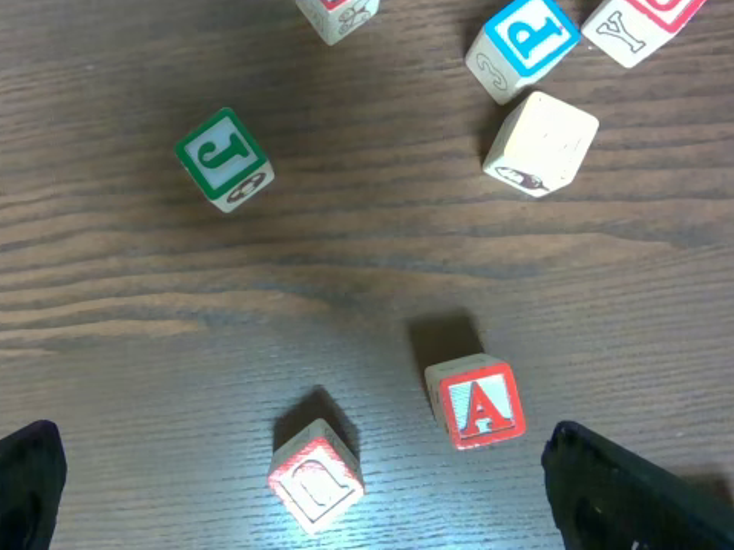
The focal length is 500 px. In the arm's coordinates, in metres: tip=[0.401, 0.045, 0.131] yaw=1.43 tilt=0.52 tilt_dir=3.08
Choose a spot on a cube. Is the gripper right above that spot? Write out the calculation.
Cube: at (546, 137)
Where the gripper would land: (308, 367)
Offset right in the picture: about 0.095 m
Offset up in the picture: about 0.097 m
Picture right, in the arm's axes = (cos(yaw), sin(yaw)) = (cos(1.43), sin(1.43)) = (0.140, 0.990)
Picture up, in the arm's axes = (-sin(yaw), cos(yaw)) = (-0.990, 0.140)
Move = offset right * picture right + offset up * picture up = 0.095 * (0.140, 0.990) + 0.097 * (-0.990, 0.140) = (-0.083, 0.108) m
Goal = tip + move = (0.401, 0.045) + (-0.083, 0.108) = (0.318, 0.153) m
Length of the move = sqrt((-0.083)^2 + 0.108^2) = 0.136 m
Lined up (within 0.02 m)? 0.136 >= 0.02, so no
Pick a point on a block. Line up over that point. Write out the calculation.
Block: at (219, 152)
Where the gripper would land: (308, 367)
Offset right in the picture: about -0.037 m
Offset up in the picture: about 0.091 m
Picture right, in the arm's axes = (cos(yaw), sin(yaw)) = (cos(1.43), sin(1.43)) = (0.140, 0.990)
Picture up, in the arm's axes = (-sin(yaw), cos(yaw)) = (-0.990, 0.140)
Move = offset right * picture right + offset up * picture up = -0.037 * (0.140, 0.990) + 0.091 * (-0.990, 0.140) = (-0.095, -0.024) m
Goal = tip + move = (0.401, 0.045) + (-0.095, -0.024) = (0.306, 0.021) m
Length of the move = sqrt((-0.095)^2 + (-0.024)^2) = 0.098 m
Lined up before moving (within 0.02 m)? 0.098 >= 0.02, so no
